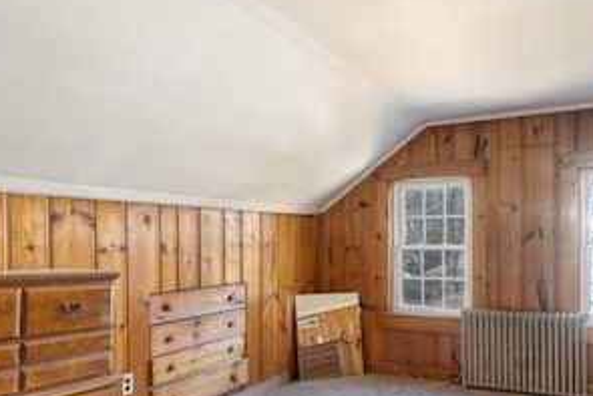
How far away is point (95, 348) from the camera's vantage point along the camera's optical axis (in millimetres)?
2432

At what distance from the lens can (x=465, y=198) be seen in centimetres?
456

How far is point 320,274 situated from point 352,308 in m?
0.47

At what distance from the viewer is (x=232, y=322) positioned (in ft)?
13.5

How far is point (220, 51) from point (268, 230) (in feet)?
7.12

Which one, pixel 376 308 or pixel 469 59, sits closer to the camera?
pixel 469 59

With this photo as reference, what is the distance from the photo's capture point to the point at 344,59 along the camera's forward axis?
10.4ft

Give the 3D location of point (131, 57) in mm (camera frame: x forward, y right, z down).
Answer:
(2411, -644, -557)

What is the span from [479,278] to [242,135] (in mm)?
2311

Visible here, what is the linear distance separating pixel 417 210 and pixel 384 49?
2089mm

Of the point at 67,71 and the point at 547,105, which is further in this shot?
the point at 547,105

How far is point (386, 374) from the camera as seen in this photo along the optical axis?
474 centimetres

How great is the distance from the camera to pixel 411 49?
118 inches

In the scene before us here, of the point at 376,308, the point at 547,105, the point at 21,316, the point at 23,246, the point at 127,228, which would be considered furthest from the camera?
the point at 376,308

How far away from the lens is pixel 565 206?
4.07 metres

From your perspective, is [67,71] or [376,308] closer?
[67,71]

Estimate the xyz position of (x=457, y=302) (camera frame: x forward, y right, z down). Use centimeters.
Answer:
(458, 138, 89)

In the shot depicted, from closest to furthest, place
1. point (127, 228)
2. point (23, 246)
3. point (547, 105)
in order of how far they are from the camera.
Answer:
point (23, 246), point (127, 228), point (547, 105)

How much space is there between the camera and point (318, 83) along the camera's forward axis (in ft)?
10.9

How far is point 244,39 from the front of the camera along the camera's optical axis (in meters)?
2.63

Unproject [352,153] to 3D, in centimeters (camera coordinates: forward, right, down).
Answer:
(445, 47, -34)

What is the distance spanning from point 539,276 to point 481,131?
4.11 feet

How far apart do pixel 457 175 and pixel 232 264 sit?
77.0 inches
